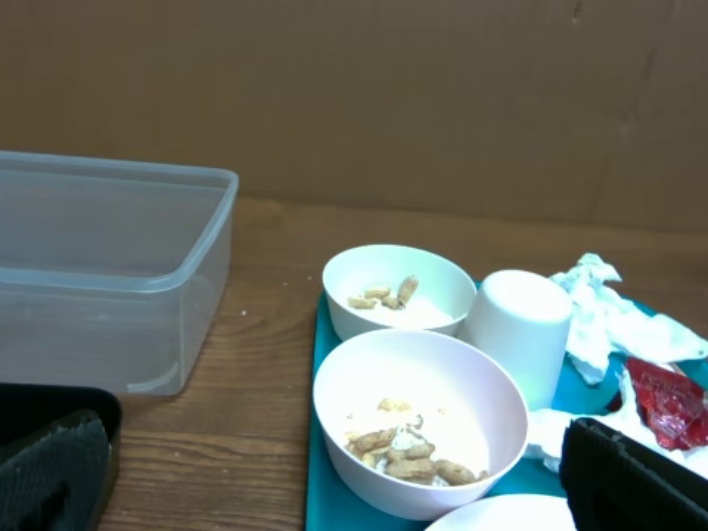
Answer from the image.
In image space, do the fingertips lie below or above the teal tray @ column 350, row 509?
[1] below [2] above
2
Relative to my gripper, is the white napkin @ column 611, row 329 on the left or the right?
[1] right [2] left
1
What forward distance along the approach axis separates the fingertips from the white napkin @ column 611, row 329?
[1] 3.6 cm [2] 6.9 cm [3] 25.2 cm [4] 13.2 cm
3
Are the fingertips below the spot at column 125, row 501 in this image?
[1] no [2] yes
1
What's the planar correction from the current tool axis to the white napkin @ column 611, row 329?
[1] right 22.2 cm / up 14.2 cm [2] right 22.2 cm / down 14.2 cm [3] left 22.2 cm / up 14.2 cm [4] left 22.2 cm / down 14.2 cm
2
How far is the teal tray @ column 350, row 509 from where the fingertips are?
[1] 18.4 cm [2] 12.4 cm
1
